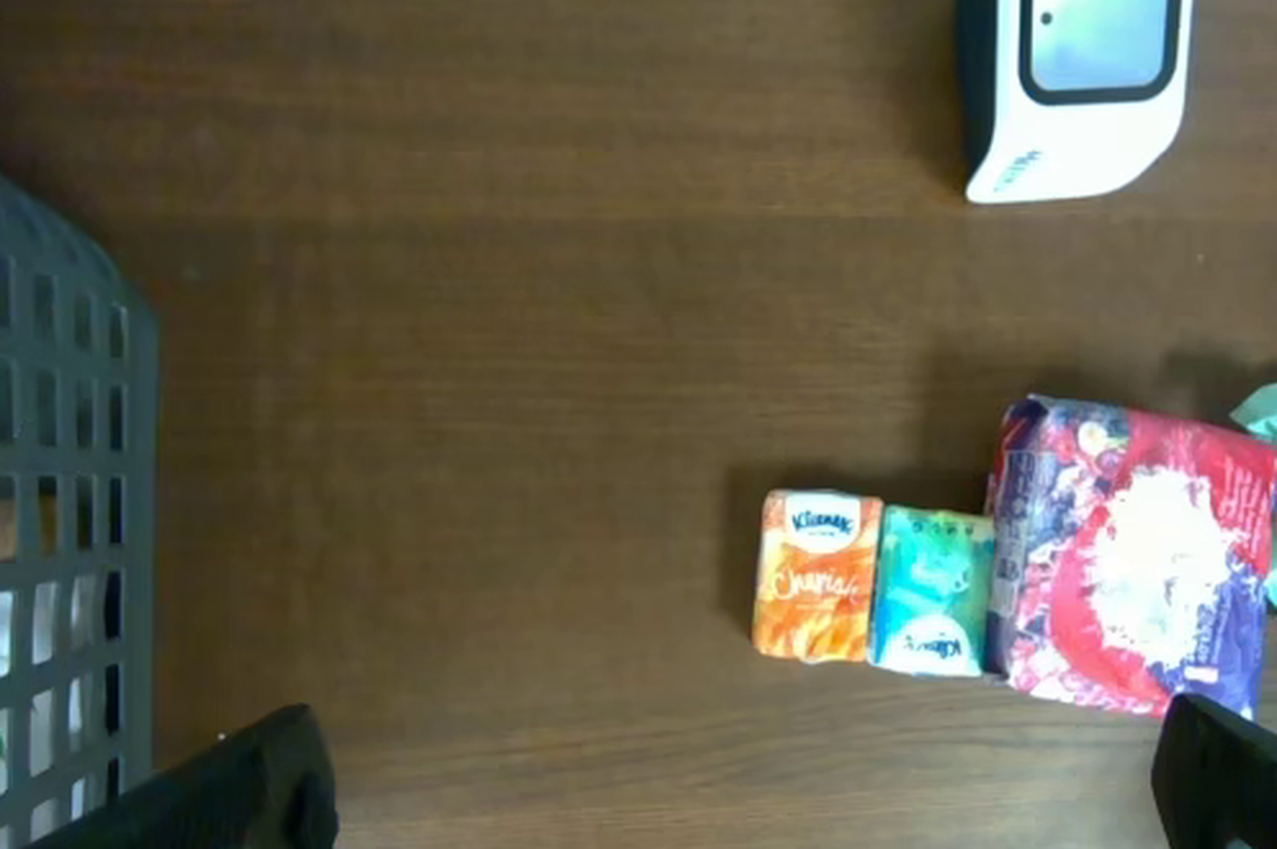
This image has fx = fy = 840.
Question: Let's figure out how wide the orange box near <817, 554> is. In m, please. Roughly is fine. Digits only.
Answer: 0.05

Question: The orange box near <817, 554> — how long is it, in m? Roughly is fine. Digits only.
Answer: 0.08

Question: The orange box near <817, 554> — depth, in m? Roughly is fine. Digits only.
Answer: 0.38

